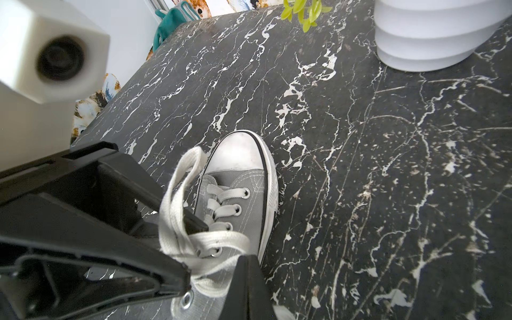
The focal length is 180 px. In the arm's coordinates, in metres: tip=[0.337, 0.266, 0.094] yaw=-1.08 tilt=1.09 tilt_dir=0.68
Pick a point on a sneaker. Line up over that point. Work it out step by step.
Sneaker: pixel (237, 192)
Going straight down, the gripper lands at: (258, 265)
Error right in the image ≈ -0.042 m
Error up in the image ≈ 0.075 m
Image right, in the arm's axes = (cos(yaw), sin(yaw)) = (cos(-1.08), sin(-1.08)) = (0.471, -0.882)
Image up, in the arm's axes = (-sin(yaw), cos(yaw)) = (0.882, 0.471)
Move = error right · image right + error up · image up = -0.042 · (0.471, -0.882) + 0.075 · (0.882, 0.471) = (0.046, 0.072) m
Goal = tip + move = (0.337, 0.266) + (0.046, 0.072) = (0.383, 0.338) m
Distance to move = √(0.046² + 0.072²) = 0.085 m
Lined up to begin with (within 0.02 m)? 0.085 ≥ 0.02, so no
